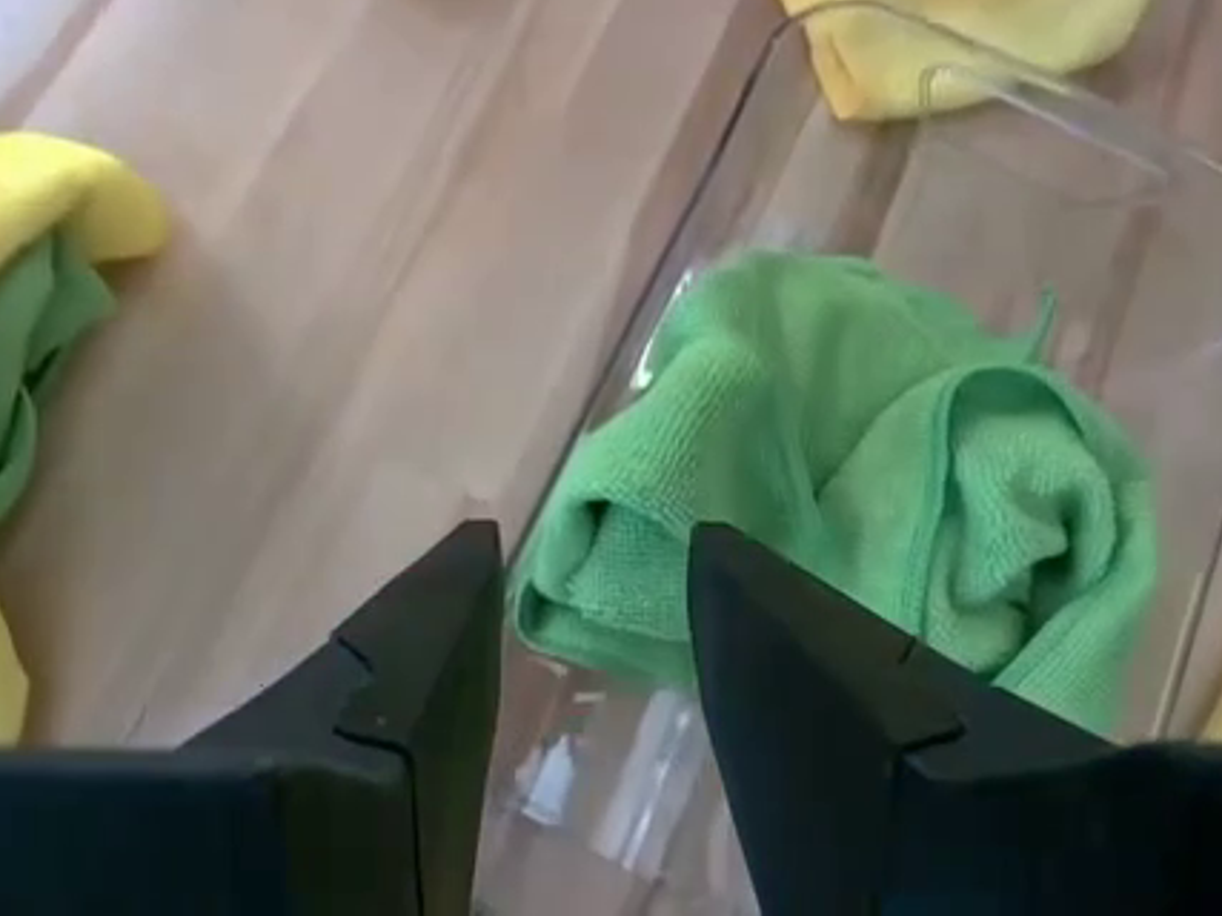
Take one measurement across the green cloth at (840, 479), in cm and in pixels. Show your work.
Physical span ~ 15.4 cm
Endpoints: (576, 452), (1151, 512)
Apparent span = sqrt((1151 - 576)**2 + (512 - 452)**2) = 578 px
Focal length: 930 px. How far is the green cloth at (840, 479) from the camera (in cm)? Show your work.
Distance = focal length * physical span / apparent span = 930 * 15.4 / 578 = 24.8 cm
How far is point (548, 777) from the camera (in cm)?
29.9
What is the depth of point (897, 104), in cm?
36.2
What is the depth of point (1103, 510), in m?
0.236
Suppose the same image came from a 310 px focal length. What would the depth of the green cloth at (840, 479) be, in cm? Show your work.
Distance = focal length * physical span / apparent span = 310 * 15.4 / 578 = 8.3 cm
